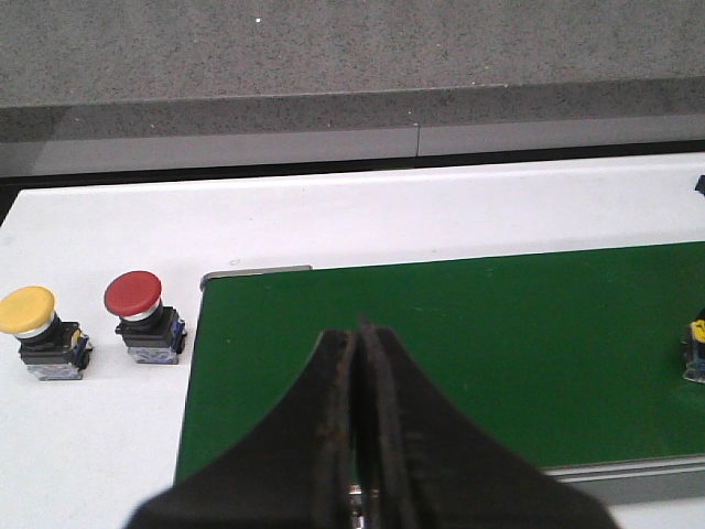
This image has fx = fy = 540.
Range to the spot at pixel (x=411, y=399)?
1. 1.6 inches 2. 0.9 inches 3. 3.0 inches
3
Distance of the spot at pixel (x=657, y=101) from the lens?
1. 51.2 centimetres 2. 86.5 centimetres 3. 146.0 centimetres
1
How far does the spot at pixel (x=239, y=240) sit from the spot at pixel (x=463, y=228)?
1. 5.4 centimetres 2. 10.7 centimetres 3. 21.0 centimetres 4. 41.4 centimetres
3
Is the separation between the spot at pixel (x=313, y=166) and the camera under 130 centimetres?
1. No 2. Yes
2
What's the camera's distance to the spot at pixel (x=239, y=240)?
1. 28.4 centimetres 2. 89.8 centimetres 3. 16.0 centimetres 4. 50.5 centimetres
4
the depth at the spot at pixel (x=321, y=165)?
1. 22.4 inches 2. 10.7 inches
1
